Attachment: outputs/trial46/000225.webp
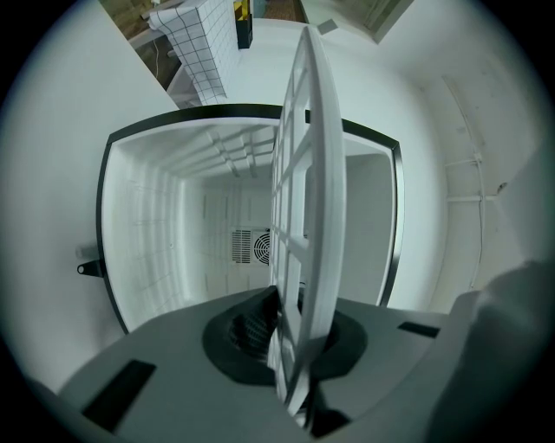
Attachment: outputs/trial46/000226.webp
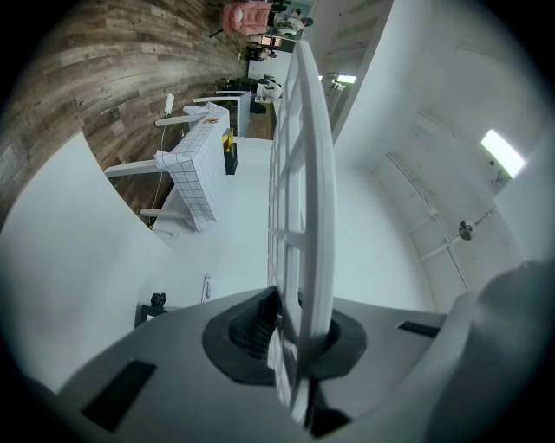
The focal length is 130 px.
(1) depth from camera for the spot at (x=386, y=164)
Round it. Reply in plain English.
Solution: Its depth is about 182cm.
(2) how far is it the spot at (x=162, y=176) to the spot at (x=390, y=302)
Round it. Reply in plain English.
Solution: Estimated: 246cm.
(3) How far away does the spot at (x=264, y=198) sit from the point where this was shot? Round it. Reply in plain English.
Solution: Somewhere near 132cm.
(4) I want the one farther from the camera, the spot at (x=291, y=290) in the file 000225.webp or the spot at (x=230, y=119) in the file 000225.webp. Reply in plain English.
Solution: Farther: the spot at (x=230, y=119) in the file 000225.webp
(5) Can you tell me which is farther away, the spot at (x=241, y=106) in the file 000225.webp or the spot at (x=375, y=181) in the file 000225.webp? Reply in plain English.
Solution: The more distant is the spot at (x=375, y=181) in the file 000225.webp.
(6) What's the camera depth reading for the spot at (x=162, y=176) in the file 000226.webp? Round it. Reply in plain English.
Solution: The camera is 99cm from the spot at (x=162, y=176) in the file 000226.webp.
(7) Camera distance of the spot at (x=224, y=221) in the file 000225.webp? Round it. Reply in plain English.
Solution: The camera is 33cm from the spot at (x=224, y=221) in the file 000225.webp.
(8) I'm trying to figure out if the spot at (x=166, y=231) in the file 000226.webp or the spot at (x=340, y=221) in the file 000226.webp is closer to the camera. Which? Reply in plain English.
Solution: The spot at (x=166, y=231) in the file 000226.webp is in front.
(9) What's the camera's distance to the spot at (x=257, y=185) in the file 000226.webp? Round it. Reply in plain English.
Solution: It's about 139cm away.
